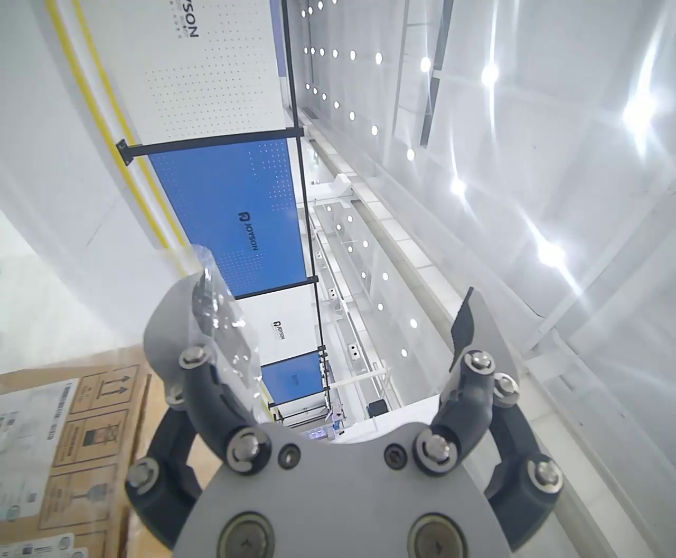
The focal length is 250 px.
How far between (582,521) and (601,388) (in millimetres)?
2989

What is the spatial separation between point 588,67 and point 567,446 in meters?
7.984

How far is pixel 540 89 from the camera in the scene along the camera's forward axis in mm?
5036

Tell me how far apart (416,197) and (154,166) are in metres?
9.721

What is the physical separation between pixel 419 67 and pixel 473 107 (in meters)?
2.626

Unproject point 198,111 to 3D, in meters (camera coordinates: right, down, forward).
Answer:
(-0.927, -1.057, 1.535)

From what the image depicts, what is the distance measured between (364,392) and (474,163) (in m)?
7.665

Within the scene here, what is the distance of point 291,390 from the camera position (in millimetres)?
4076

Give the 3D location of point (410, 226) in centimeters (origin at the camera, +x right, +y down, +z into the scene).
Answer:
(258.9, -206.9, 995.3)

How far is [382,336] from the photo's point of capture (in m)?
8.981

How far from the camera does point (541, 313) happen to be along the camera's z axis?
6858 mm

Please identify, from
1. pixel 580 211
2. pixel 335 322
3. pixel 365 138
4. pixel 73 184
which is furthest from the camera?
pixel 365 138

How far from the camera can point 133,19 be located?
116.1cm

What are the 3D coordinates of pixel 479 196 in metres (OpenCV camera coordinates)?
(4.097, -2.507, 7.566)

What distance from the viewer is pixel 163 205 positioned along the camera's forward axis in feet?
6.454

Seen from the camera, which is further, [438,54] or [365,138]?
[365,138]

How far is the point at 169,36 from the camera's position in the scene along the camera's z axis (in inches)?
49.65

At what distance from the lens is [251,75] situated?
1.497 m

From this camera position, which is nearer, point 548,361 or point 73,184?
point 73,184

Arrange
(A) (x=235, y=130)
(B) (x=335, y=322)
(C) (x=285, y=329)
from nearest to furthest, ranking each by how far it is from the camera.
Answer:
(A) (x=235, y=130) < (C) (x=285, y=329) < (B) (x=335, y=322)

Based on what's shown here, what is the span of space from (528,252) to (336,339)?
6.268 meters

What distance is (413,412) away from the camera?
20.722 ft

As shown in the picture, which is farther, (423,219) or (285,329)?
(423,219)
